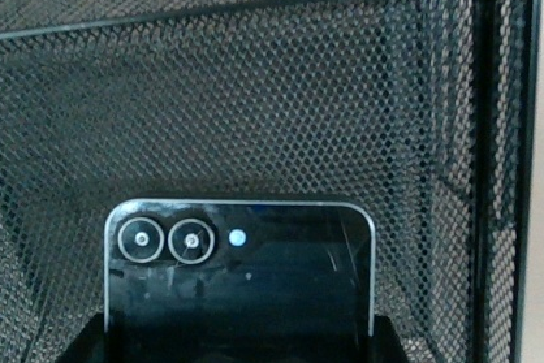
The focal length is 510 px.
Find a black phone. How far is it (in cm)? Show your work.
Pixel: (240, 299)
Edges: (106, 330), (371, 330)
Apparent span = 371 − 106 = 265 px
True span ≈ 7.4 cm
Depth = focal length × true span ÷ apparent span = 510 × 7.4 ÷ 265 = 14.2 cm
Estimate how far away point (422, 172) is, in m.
0.264
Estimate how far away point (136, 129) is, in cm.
29.4
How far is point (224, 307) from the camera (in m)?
0.137
